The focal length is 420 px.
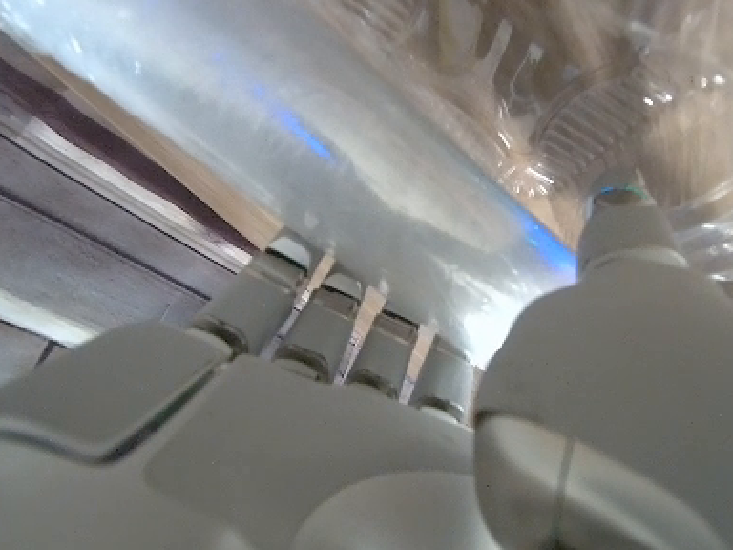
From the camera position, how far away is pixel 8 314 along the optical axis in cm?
54.8

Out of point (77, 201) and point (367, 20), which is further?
point (77, 201)

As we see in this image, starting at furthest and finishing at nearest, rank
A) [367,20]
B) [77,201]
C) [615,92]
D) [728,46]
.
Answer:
[77,201] > [367,20] > [615,92] > [728,46]

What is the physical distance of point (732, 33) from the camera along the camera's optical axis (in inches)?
3.81

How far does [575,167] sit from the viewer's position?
0.164 metres

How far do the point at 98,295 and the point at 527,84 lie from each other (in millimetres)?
583

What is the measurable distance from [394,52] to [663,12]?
102mm

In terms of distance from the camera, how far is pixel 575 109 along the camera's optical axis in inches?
5.68

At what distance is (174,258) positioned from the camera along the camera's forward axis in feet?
2.040

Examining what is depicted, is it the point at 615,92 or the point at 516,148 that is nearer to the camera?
the point at 615,92

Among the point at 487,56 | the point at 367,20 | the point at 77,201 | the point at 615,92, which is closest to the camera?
the point at 615,92

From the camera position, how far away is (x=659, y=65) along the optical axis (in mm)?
114

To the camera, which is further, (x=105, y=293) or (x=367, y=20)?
(x=105, y=293)

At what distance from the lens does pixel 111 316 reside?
1.943 feet

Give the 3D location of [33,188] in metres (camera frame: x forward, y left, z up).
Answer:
(0.541, 0.358, 0.087)

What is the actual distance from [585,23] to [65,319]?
622mm

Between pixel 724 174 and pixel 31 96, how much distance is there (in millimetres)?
641

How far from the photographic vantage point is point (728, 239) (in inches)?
5.58

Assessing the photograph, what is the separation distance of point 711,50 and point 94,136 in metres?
0.622

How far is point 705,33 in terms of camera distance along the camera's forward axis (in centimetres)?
10.1

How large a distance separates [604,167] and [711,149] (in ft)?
0.123

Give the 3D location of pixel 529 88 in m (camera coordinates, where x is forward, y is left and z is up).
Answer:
(0.150, -0.060, 0.063)

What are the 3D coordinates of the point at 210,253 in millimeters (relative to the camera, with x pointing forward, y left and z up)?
(643, 210, 27)
